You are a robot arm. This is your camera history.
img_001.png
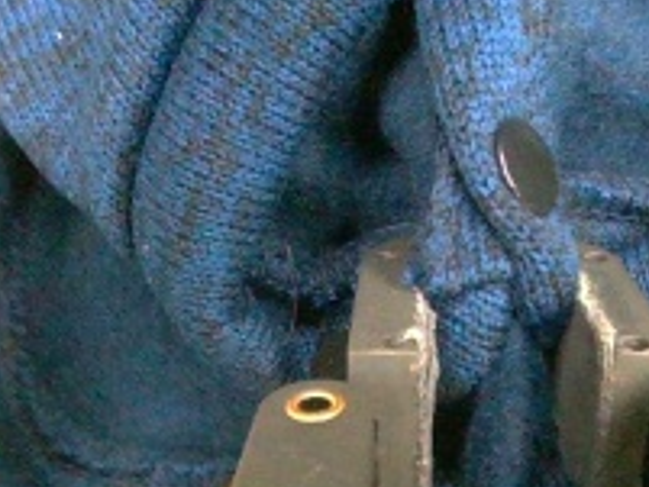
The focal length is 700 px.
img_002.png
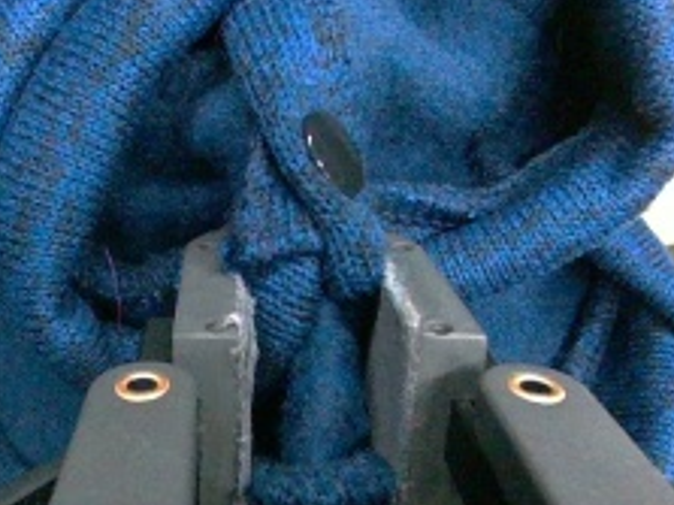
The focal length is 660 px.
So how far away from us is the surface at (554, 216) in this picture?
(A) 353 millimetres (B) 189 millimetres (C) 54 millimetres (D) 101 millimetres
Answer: D
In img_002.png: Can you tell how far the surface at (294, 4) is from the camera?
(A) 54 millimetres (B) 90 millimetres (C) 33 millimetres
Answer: B
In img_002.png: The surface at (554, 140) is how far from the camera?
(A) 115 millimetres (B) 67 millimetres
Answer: A
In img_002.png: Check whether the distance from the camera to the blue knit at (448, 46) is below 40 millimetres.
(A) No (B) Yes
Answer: A
